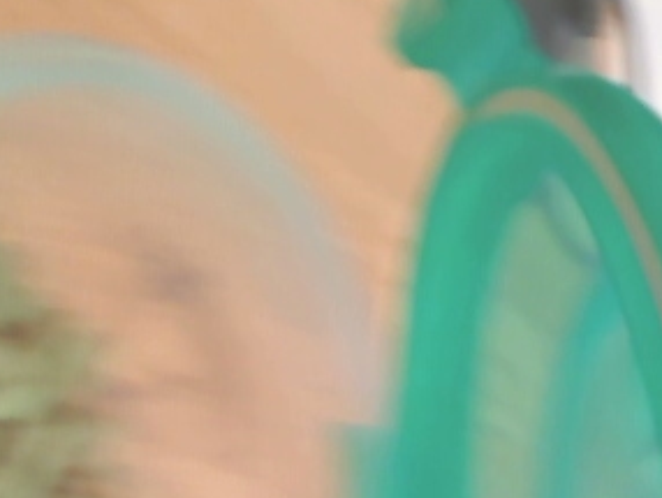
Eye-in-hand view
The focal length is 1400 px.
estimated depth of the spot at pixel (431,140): 50.8 cm
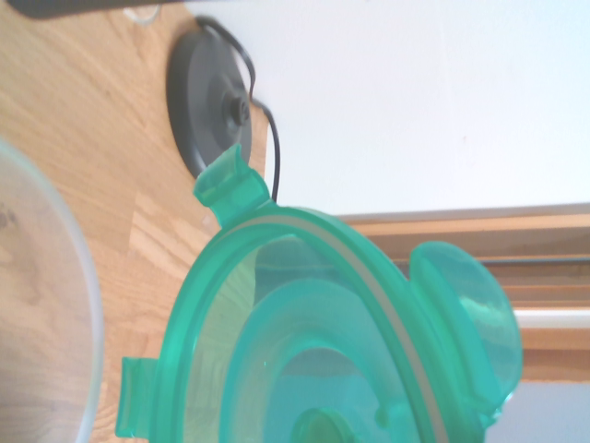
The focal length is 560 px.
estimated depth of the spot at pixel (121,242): 41.8 cm
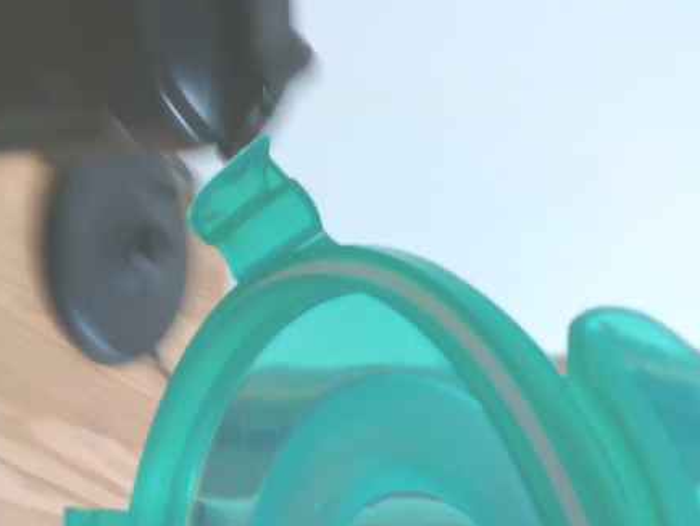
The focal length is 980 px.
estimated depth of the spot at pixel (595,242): 77.9 cm
